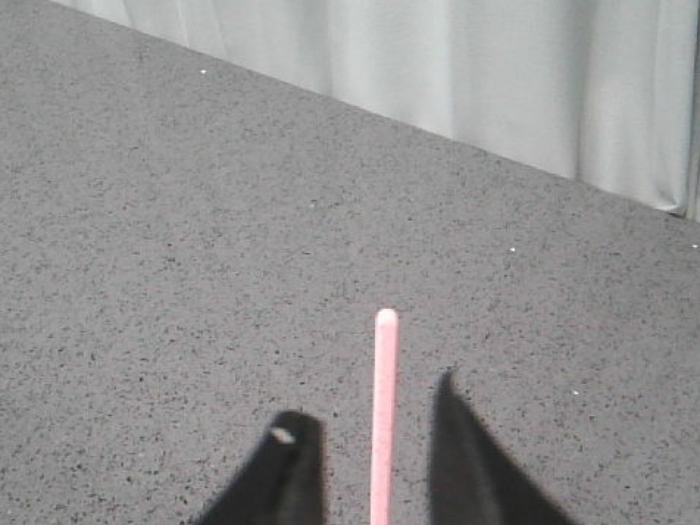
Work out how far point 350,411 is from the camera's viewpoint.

44.8 cm

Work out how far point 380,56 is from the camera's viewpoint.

64.6 cm

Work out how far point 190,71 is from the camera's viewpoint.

74.8 cm

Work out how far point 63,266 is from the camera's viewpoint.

54.8 cm

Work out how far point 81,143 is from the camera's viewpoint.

66.3 cm

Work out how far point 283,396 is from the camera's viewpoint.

45.8 cm

